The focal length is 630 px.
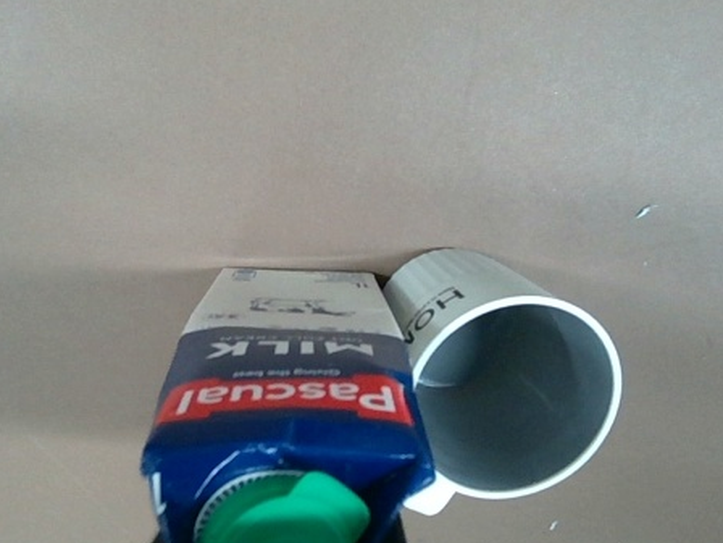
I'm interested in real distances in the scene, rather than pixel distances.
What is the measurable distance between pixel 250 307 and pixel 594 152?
0.188 m

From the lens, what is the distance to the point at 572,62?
0.981 feet

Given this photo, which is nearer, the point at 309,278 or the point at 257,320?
the point at 257,320

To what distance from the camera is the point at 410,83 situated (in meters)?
0.291

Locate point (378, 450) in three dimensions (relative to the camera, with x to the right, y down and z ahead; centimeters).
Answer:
(0.3, 3.7, 12.7)

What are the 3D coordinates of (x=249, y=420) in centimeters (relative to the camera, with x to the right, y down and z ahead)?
(-2.4, 3.2, 13.2)

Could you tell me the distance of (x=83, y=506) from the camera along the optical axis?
31.6 centimetres

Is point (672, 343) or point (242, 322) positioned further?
point (672, 343)

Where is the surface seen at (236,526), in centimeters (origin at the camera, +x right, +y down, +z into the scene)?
(-2.4, 4.9, 11.6)

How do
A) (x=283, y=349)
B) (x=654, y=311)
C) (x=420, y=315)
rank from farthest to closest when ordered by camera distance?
(x=654, y=311) > (x=420, y=315) > (x=283, y=349)

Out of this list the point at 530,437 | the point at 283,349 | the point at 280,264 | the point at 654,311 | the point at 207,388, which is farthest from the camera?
the point at 654,311

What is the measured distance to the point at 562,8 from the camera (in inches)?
11.53

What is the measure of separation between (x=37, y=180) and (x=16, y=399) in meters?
0.110

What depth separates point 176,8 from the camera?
10.60 inches

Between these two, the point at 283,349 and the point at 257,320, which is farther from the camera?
the point at 257,320

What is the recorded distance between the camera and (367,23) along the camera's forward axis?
0.282 metres

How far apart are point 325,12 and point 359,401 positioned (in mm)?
196

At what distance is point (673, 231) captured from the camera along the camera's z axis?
326mm

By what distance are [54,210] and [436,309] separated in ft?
0.588

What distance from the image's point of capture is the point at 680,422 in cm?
35.5

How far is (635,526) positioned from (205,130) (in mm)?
327

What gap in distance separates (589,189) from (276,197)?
0.152m

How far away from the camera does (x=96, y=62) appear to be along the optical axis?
0.269m
